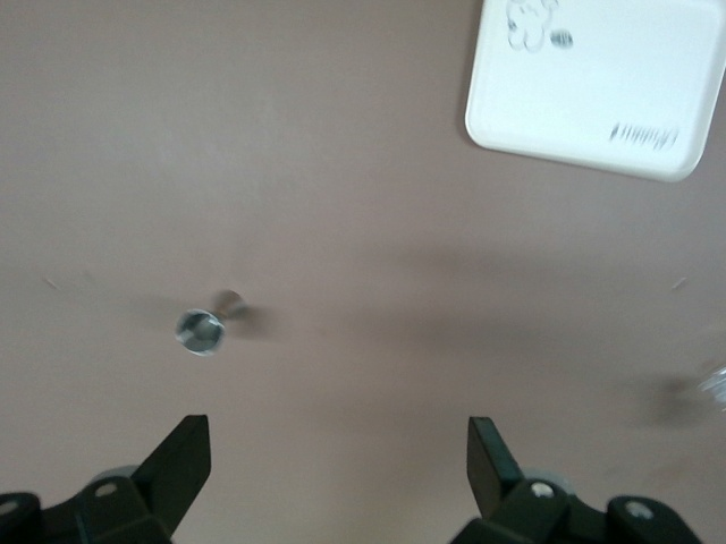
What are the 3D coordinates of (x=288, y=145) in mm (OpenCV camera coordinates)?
(-95, -161, 538)

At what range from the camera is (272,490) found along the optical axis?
0.616 m

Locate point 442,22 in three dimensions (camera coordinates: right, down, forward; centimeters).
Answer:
(9.1, -30.5, 52.2)

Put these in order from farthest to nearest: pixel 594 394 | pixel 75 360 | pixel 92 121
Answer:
pixel 594 394, pixel 75 360, pixel 92 121

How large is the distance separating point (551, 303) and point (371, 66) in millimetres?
383

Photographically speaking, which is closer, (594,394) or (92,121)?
(92,121)

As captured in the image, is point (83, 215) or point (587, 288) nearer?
point (83, 215)

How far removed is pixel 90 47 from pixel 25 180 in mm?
178

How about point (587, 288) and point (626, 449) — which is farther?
point (626, 449)

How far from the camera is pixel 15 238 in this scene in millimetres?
540

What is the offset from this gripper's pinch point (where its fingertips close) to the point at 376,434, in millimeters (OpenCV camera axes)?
(23, 157, 445)

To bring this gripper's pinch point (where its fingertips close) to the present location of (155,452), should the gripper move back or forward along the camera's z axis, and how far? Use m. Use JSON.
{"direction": "back", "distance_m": 0.040}

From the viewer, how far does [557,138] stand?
54.9cm

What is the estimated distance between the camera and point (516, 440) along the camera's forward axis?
24.49 inches

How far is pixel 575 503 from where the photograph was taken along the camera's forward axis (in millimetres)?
103

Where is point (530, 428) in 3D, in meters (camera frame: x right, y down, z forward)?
(0.232, 0.216, 0.620)

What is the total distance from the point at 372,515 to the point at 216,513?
222mm

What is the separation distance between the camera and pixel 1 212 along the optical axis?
53.4 cm

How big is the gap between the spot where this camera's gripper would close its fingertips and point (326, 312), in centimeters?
41.4

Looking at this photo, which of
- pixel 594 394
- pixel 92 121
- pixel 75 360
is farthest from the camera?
pixel 594 394

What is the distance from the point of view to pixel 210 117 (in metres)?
0.527

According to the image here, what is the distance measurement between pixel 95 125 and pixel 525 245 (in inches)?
21.79

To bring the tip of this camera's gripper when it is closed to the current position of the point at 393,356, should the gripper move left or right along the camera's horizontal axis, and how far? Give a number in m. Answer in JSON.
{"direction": "right", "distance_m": 0.046}

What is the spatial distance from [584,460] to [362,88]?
599mm

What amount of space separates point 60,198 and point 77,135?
0.264ft

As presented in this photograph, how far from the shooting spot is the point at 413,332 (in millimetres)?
587

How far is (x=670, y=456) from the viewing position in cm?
64.0
